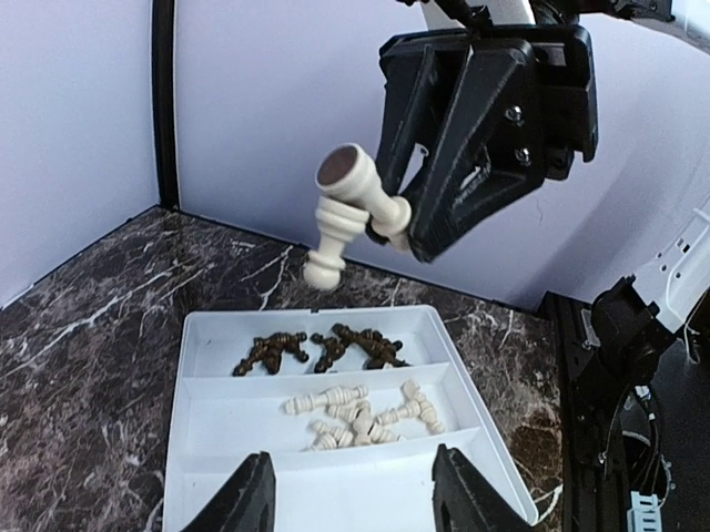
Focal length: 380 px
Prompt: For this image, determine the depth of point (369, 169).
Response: That's 10.6 cm.

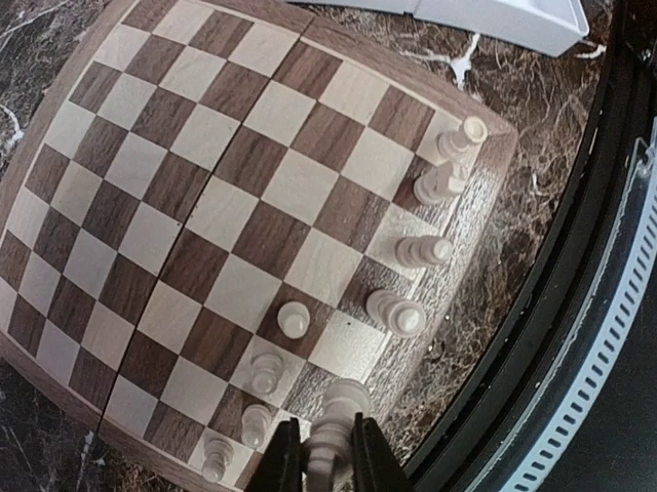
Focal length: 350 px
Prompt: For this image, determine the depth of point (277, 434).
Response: That's 8.0 cm.

